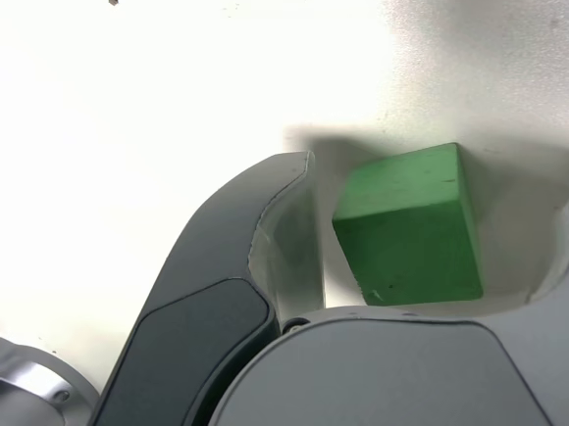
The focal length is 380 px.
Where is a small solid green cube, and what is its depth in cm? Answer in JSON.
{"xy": [404, 225], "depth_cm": 11.7}
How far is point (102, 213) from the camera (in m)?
0.218
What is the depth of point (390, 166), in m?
0.141
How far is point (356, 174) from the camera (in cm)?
14.7
